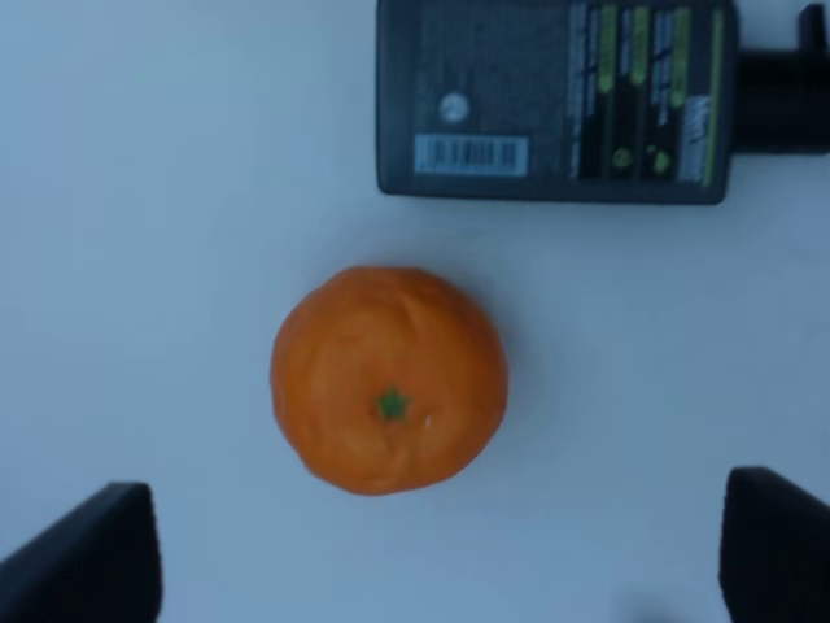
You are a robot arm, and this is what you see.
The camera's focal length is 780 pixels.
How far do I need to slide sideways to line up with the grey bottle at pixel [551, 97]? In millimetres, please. Roughly 37 millimetres right.
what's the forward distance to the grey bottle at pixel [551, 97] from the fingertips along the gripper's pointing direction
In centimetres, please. About 14.3 centimetres.
